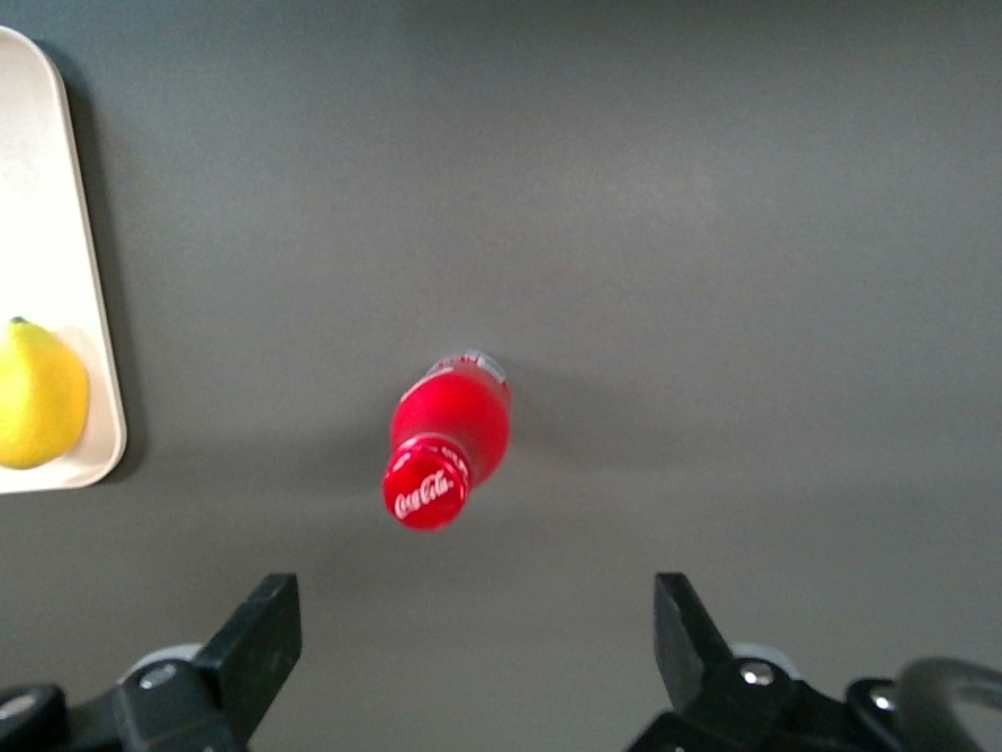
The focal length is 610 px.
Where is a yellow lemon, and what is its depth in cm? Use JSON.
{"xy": [43, 376], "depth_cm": 32.7}
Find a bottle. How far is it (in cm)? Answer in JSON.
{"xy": [450, 430], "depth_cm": 21.5}
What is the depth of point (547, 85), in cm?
33.4
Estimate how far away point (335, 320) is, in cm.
35.2
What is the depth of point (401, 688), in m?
0.38
